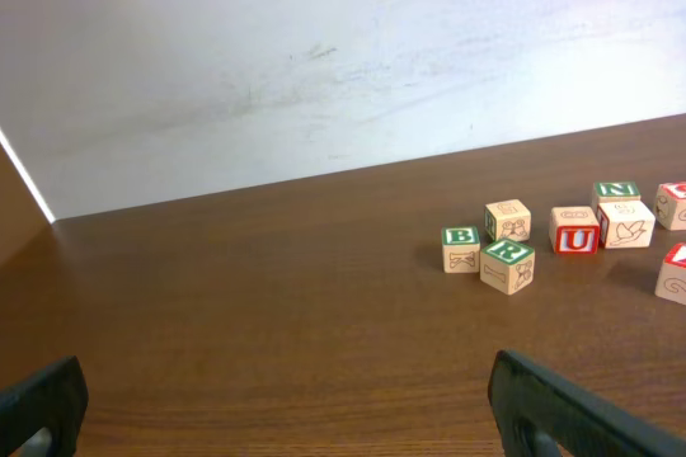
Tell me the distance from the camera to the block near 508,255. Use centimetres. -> 33.2
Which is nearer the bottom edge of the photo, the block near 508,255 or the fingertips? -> The fingertips
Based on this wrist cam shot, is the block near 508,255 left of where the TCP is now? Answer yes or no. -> No
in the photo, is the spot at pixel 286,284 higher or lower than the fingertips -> Higher
